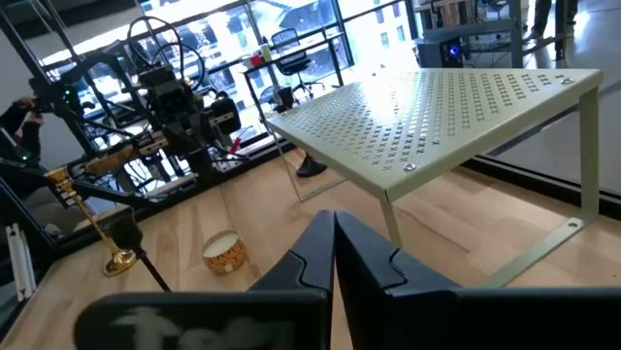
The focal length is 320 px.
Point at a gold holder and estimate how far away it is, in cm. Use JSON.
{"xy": [123, 259], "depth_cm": 55.5}
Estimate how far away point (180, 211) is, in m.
0.682
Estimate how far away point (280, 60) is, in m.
4.412
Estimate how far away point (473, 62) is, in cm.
333.7
